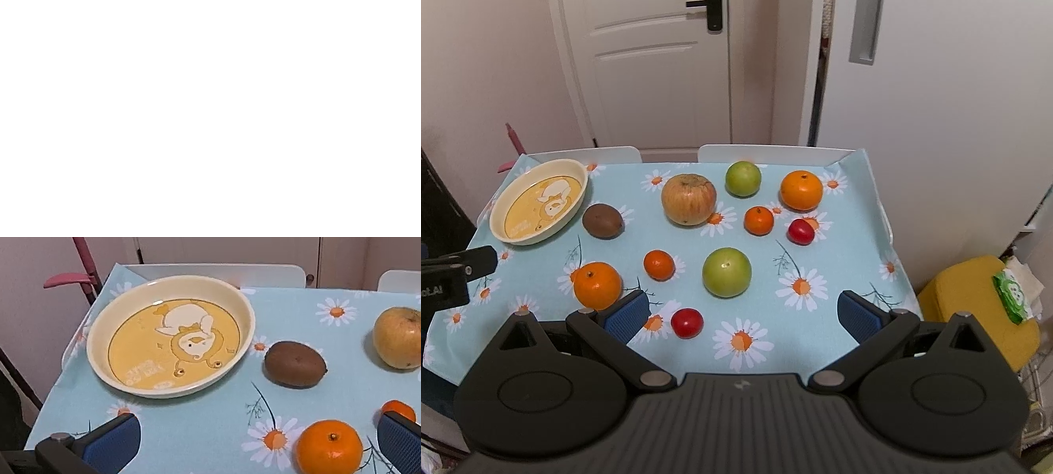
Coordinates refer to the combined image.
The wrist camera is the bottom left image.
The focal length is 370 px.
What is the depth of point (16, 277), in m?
0.827
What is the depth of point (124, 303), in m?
0.461
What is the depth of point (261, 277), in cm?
50.2
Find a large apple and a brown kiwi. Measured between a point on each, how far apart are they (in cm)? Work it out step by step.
Large apple: at (404, 336), depth ≈ 36.1 cm
Brown kiwi: at (295, 363), depth ≈ 37.0 cm
Gap across the image ≈ 11.6 cm
Depth gap = 37.0 - 36.1 = 0.9 cm
Total distance = sqrt(gap across the image^2 + depth gap^2) = sqrt(11.6^2 + 0.9^2) = 11.6 cm
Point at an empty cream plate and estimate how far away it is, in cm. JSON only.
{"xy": [100, 364], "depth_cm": 38.4}
